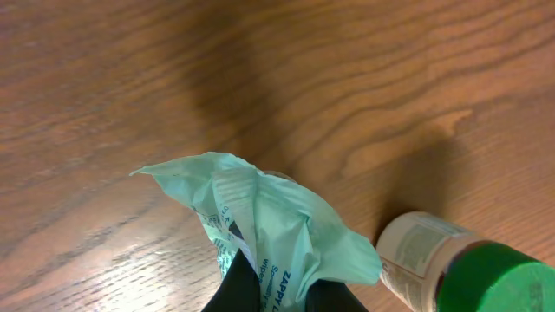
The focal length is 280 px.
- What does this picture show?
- A crumpled pale aqua item sits at the dark gripper tips above a brown wood-grain surface, with a green-topped cylindrical container at the lower right.
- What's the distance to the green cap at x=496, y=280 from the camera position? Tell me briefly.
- 14.4 centimetres.
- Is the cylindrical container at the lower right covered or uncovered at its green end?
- It is covered by a green lid.
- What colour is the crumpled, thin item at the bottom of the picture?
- It is pale aqua green.
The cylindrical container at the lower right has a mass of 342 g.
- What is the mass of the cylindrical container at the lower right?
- 342 g
